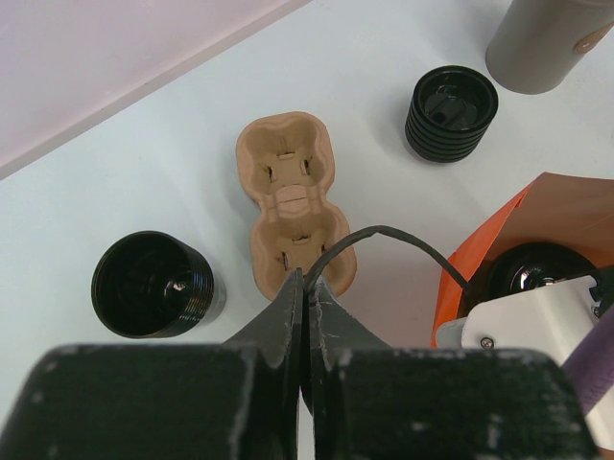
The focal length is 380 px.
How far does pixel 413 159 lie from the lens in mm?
467

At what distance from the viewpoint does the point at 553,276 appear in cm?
27.9

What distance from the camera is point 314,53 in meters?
0.521

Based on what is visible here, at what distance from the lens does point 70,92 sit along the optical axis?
48.9cm

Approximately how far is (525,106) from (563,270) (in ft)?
0.940

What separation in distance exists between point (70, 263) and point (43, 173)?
0.138 m

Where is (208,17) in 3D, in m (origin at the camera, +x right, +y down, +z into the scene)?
(-0.140, -0.296, 0.510)

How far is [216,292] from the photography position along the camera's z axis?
0.371 m

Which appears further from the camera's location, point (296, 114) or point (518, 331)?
point (296, 114)

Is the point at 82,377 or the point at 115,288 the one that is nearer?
the point at 82,377

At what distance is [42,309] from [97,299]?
21.1 cm

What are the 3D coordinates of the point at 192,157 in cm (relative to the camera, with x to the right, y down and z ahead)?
(-15.5, -9.9, 49.2)

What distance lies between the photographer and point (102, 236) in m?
0.472

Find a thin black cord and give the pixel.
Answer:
(384,233)

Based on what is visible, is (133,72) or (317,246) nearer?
(317,246)

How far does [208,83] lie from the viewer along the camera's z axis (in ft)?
1.712

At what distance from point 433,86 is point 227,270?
31.6 centimetres

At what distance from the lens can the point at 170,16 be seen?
1.570ft
